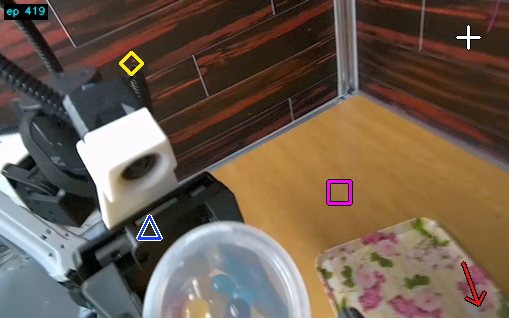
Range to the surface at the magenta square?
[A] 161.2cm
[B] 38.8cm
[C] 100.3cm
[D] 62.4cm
D
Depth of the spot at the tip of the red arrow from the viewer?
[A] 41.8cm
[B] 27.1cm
A
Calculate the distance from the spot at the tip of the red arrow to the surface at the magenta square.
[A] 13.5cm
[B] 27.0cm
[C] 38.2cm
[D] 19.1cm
B
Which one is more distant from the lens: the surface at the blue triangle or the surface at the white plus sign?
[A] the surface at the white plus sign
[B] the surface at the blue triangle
A
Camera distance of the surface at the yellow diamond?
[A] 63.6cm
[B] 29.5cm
A
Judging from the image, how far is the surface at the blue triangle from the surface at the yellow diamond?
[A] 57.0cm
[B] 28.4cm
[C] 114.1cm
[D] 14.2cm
A
